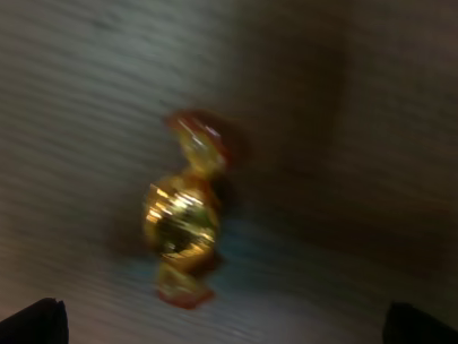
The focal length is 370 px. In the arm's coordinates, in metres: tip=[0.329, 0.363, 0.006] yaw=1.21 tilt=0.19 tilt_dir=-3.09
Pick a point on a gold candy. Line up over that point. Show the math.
Gold candy: pixel (181, 213)
Spot straight below the gripper: (235, 272)
Error right in the picture: about -0.015 m
Error up in the picture: about 0.022 m
Picture right, in the arm's axes = (cos(yaw), sin(yaw)) = (cos(1.21), sin(1.21)) = (0.353, 0.936)
Picture up, in the arm's axes = (-sin(yaw), cos(yaw)) = (-0.936, 0.353)
Move = error right * picture right + error up * picture up = -0.015 * (0.353, 0.936) + 0.022 * (-0.936, 0.353) = (-0.026, -0.006) m
Goal = tip + move = (0.329, 0.363) + (-0.026, -0.006) = (0.303, 0.357) m
Distance to move = sqrt((-0.026)^2 + (-0.006)^2) = 0.027 m
Lined up before the move (within 0.02 m)? 0.027 >= 0.02, so no
